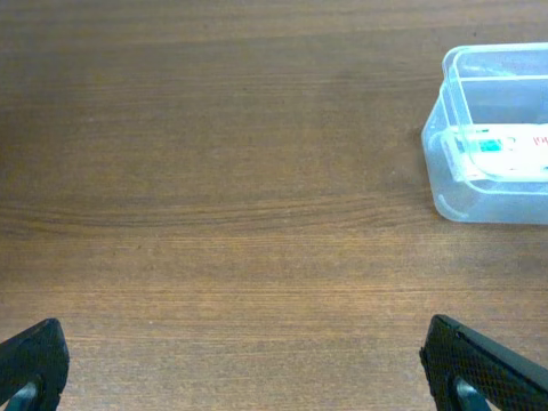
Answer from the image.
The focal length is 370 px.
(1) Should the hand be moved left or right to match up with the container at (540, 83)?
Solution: It's right for the container at (540, 83).
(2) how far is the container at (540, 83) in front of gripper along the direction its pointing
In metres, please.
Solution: About 0.288 metres, forward only.
